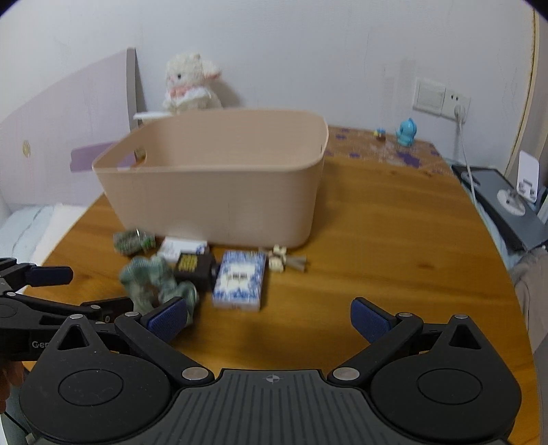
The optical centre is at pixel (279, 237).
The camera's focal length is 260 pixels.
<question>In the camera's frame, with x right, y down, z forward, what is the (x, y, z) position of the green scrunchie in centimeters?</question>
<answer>(-12.7, 4.1, 25.1)</answer>
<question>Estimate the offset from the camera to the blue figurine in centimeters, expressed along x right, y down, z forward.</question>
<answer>(32.7, -27.0, 52.7)</answer>
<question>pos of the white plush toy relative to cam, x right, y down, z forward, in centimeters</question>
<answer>(-19.9, -38.4, 51.7)</answer>
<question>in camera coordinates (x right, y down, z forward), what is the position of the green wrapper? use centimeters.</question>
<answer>(-18.4, -0.1, 29.8)</answer>
